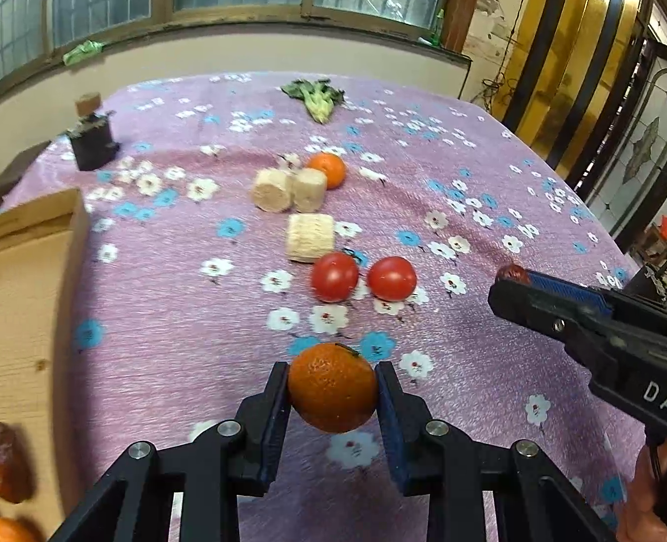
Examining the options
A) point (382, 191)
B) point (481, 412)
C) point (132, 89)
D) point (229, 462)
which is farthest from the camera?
point (132, 89)

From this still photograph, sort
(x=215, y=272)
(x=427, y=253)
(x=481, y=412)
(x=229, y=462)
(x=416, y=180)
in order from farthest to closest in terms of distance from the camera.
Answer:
(x=416, y=180)
(x=427, y=253)
(x=215, y=272)
(x=481, y=412)
(x=229, y=462)

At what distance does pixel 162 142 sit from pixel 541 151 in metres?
1.52

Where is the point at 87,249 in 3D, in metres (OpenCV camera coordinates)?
(-0.200, -0.022, 0.190)

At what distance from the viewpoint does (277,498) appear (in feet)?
0.37

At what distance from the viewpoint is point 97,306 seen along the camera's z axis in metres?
0.16

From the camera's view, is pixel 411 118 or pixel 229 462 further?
pixel 411 118

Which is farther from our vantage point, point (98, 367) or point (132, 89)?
point (132, 89)

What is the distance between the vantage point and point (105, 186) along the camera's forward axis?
24.0 centimetres

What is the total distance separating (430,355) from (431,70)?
56.69 inches

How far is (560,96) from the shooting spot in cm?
92.9

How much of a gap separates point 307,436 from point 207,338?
7.9cm

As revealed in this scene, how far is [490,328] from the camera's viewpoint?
199 millimetres

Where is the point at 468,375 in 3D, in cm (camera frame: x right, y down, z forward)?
(8.6, 6.5, 17.1)

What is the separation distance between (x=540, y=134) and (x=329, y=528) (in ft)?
5.13

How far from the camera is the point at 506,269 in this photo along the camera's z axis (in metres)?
0.14

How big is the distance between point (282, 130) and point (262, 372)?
30.8 cm

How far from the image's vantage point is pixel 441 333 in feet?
0.62

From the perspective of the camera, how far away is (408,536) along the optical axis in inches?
4.09

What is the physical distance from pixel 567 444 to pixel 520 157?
510 millimetres

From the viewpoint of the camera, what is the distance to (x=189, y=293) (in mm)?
182

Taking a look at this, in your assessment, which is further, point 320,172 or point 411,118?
point 411,118

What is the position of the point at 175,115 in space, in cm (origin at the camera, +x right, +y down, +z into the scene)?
(-23.5, -23.8, 37.3)
